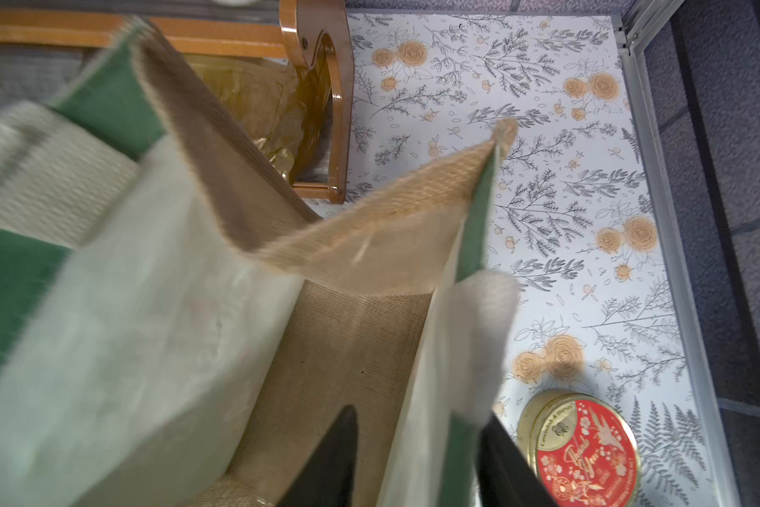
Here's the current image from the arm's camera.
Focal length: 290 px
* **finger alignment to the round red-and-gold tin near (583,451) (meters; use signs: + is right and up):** 0.156, -0.176
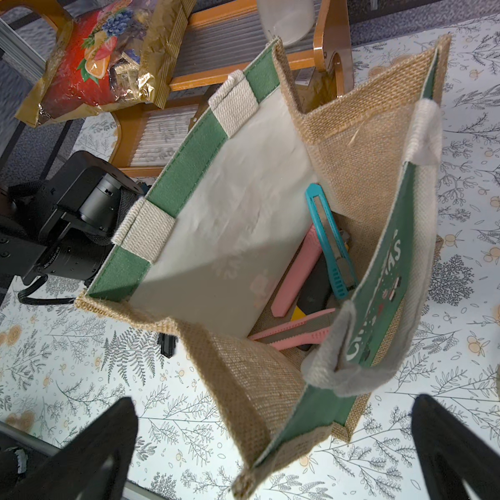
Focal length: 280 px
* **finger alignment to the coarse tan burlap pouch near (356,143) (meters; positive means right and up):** 0.067, 0.060
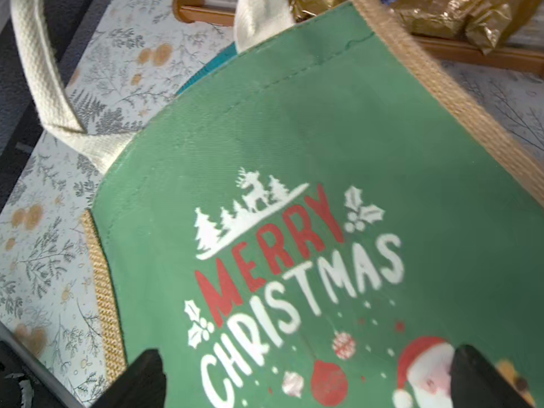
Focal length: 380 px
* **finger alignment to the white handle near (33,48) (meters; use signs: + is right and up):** -0.150, 0.045
